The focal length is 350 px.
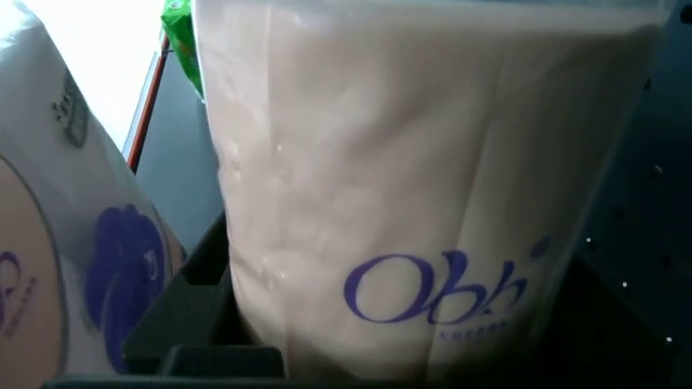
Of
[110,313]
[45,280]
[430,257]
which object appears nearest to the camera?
[430,257]

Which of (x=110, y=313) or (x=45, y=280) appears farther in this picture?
(x=110, y=313)

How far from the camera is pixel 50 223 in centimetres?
12.3

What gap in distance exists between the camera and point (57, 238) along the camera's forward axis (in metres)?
0.126

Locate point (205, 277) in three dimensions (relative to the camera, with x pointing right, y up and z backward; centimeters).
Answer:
(-3.5, -2.1, -8.7)

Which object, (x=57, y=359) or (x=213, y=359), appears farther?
(x=57, y=359)

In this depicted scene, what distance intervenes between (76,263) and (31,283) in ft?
0.067

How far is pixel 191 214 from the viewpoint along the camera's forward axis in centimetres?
30.8

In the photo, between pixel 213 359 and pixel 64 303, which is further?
pixel 64 303

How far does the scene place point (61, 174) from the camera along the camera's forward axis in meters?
0.132

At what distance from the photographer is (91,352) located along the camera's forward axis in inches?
5.28

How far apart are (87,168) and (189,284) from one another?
10.1 cm

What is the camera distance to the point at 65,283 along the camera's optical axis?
4.99 inches

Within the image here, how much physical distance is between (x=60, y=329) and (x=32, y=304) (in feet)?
0.048

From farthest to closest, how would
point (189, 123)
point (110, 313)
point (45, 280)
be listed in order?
point (189, 123)
point (110, 313)
point (45, 280)

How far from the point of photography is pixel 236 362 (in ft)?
0.206

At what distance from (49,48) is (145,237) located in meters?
0.092

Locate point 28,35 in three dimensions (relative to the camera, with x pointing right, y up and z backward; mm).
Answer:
(-120, 60, -133)

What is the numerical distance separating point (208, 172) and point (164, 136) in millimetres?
85

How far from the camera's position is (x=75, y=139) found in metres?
0.144

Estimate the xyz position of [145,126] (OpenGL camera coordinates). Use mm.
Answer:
(-226, 75, -395)

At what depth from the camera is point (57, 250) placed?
0.410 feet

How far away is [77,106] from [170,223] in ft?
0.550
